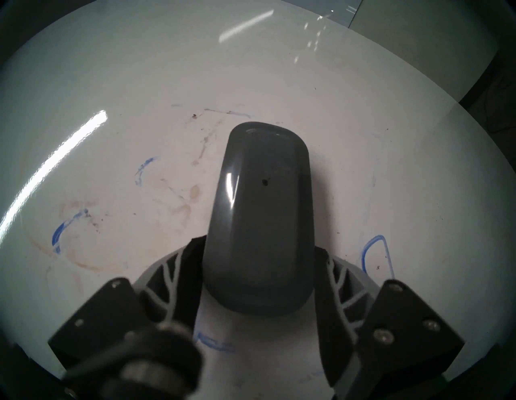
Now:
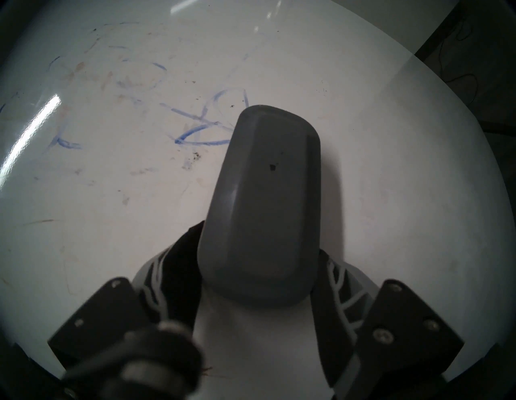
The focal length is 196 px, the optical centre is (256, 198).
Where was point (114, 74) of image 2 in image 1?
hidden
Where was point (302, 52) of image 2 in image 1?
[415, 162]
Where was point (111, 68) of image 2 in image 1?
hidden
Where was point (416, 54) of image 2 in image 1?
[462, 100]
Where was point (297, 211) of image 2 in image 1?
moved
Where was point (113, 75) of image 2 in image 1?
hidden
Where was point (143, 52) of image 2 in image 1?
hidden
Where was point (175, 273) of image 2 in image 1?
on the gripper
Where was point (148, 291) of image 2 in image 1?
on the gripper
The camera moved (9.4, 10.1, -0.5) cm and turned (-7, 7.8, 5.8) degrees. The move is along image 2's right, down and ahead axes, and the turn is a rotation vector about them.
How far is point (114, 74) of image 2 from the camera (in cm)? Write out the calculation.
Same point in image 1: hidden, so can't triangulate
Depth ≈ 13.6 cm
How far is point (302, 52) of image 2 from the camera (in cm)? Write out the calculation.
Same point in image 1: (415, 162)
Lens distortion: too large to triangulate
Depth ≈ 23.3 cm
